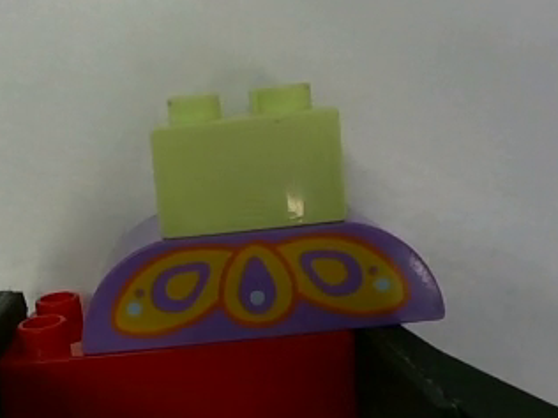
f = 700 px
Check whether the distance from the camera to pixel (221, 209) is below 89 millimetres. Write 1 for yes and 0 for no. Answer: 0
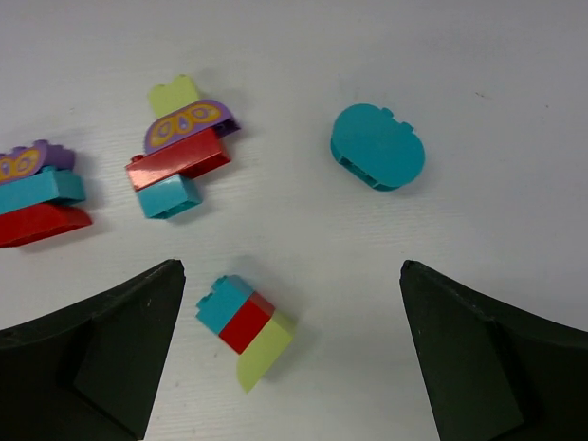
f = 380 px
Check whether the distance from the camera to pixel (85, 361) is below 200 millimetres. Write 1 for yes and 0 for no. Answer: 1
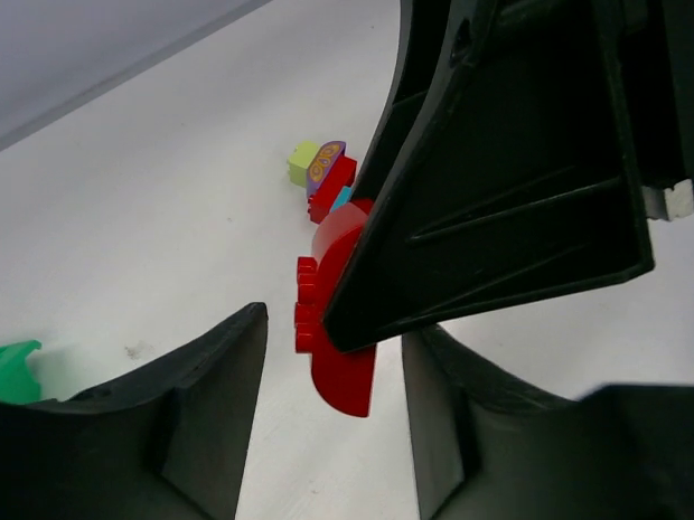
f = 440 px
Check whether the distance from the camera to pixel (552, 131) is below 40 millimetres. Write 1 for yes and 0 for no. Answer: 0
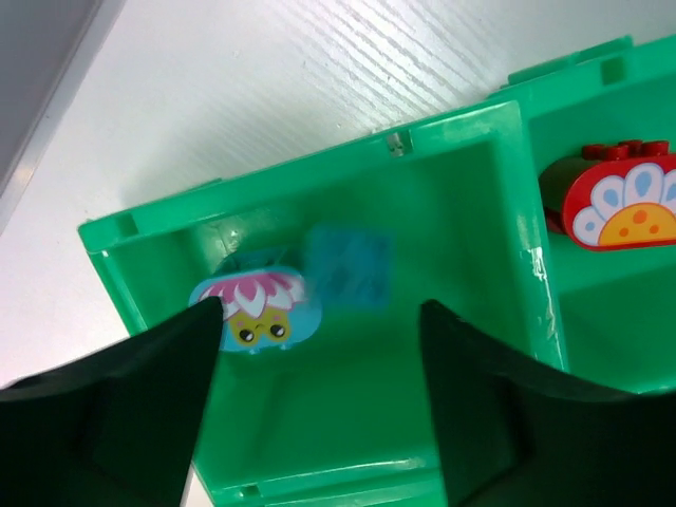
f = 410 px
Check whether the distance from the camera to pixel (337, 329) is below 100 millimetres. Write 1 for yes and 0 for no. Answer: 0
